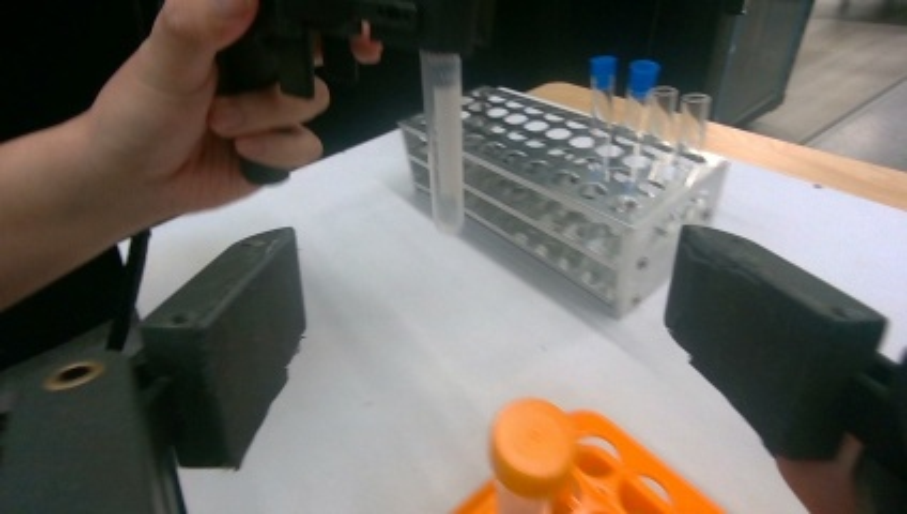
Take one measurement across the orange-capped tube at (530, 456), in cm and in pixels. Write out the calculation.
Actual span: about 1.9 cm
Opposite edges: (490, 456), (574, 456)
Span in pixels = 574 - 490 = 84 px
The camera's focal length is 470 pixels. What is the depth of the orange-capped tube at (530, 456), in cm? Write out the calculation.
Depth = focal length * actual span / span in pixels = 470 * 1.9 / 84 = 10.6 cm
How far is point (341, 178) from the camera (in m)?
0.493
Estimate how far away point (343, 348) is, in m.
0.312
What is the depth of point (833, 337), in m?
0.063
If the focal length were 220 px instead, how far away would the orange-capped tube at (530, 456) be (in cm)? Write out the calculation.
Depth = focal length * actual span / span in pixels = 220 * 1.9 / 84 = 5.0 cm
